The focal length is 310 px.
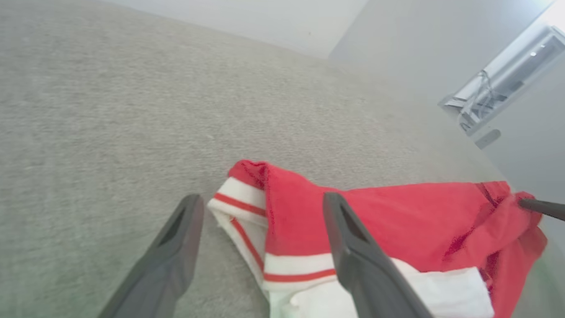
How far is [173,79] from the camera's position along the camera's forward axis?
0.724 ft

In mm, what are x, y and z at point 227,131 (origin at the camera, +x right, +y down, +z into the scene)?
(-39, -19, 211)

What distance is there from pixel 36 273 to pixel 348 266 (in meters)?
0.115

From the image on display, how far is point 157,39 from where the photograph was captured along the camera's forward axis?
24.5 cm

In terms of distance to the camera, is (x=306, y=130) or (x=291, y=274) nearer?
(x=291, y=274)

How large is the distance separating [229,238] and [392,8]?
2.523 ft

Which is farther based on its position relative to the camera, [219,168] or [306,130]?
[306,130]

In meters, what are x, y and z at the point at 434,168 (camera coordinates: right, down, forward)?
(0.180, 0.011, 0.369)

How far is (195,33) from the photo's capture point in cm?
28.1

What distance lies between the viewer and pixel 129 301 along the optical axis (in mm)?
67

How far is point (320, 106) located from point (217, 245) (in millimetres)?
202

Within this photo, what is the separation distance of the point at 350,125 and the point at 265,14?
1.229ft

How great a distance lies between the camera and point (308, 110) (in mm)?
296

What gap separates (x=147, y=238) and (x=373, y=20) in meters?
0.779

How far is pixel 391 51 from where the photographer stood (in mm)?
827

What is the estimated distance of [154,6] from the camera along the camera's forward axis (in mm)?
463

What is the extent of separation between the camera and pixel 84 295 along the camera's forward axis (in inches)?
4.48

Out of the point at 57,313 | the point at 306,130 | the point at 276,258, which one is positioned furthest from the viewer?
the point at 306,130

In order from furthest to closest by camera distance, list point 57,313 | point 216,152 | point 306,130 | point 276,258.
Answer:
point 306,130 > point 216,152 > point 276,258 > point 57,313

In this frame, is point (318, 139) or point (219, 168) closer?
point (219, 168)

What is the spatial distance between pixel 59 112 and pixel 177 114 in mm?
66

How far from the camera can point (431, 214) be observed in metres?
0.271

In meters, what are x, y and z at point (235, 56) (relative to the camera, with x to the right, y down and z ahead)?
(-0.046, -0.100, 0.292)
